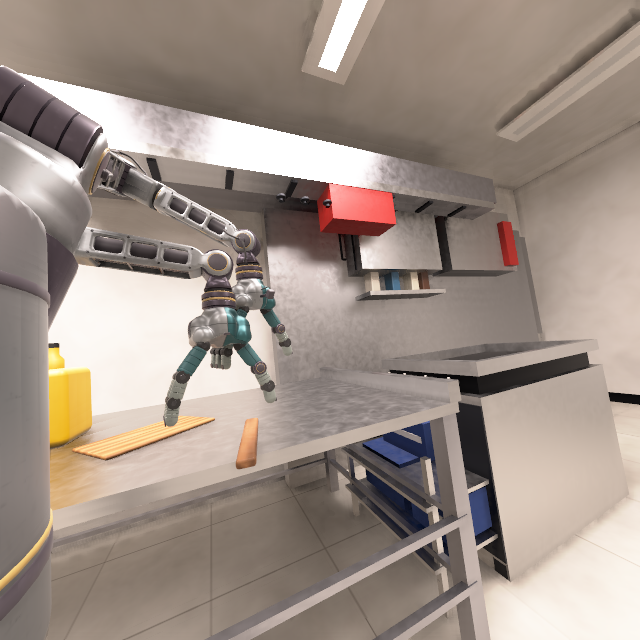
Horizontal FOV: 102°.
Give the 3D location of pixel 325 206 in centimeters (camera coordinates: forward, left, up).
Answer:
(208.5, -4.4, 91.4)

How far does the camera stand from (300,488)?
213.2cm

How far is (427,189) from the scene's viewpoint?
239.8 centimetres

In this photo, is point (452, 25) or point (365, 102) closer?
point (452, 25)

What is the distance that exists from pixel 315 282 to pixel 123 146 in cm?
159.6

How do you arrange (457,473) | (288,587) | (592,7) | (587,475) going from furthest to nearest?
(592,7) > (587,475) > (288,587) > (457,473)

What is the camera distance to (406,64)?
6.808 feet

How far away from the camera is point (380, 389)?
1409 millimetres

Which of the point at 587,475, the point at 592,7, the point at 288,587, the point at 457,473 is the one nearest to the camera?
the point at 457,473

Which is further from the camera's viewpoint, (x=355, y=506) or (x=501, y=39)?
(x=501, y=39)

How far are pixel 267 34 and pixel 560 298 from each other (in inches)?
183.22

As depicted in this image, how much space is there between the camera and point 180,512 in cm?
198.4

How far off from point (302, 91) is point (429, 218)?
1.681 m

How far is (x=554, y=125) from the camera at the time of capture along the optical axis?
2.914 meters

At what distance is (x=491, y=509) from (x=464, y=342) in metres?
2.218

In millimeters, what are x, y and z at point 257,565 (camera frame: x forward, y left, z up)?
(1417, 342, -1343)

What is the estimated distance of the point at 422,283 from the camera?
2.774m

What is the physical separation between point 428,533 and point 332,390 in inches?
30.63

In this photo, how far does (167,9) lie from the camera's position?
1592mm

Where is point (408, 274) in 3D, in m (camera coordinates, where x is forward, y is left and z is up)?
(2.745, -0.938, 0.482)

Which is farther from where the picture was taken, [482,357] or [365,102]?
[365,102]

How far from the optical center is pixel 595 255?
340.8 cm

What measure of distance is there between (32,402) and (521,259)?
4894 mm
